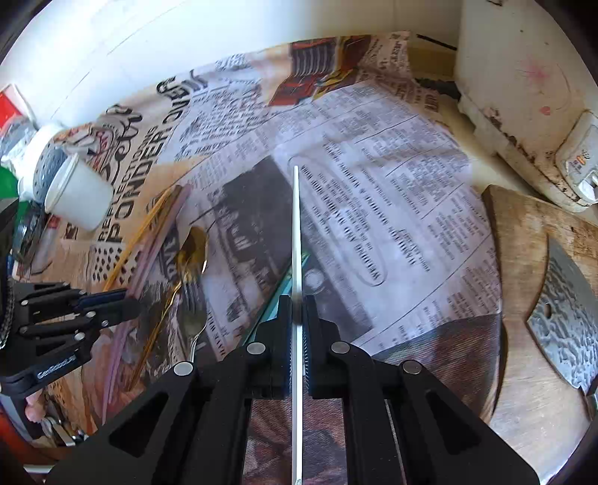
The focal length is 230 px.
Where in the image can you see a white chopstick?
[296, 231]

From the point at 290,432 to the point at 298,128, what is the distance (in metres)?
0.266

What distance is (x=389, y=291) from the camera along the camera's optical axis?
14.2 centimetres

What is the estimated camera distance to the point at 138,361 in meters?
0.162

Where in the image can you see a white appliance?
(523, 93)

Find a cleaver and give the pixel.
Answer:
[568, 317]

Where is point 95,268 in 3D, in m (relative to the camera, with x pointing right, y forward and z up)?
(-0.257, 0.219, -0.029)

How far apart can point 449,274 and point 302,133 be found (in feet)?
0.601

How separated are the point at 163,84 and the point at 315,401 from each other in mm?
446

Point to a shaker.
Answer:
(45, 164)

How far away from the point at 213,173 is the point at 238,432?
22.3cm

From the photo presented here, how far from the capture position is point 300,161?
0.645 ft

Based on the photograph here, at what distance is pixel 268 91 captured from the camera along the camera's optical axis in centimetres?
25.7

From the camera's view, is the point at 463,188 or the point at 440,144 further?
the point at 440,144

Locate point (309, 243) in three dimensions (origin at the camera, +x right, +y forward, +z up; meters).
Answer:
(0.012, 0.167, 0.002)

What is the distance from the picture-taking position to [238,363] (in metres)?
0.071

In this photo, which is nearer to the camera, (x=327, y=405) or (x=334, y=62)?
(x=327, y=405)

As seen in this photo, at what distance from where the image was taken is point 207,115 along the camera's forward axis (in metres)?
0.268

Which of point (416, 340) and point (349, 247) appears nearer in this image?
point (416, 340)

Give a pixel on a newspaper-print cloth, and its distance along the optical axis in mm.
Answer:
(392, 187), 168 mm

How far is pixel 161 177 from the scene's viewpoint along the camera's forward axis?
0.788 ft

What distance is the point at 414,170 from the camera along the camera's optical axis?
16.8 cm

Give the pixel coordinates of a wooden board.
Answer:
(520, 261)
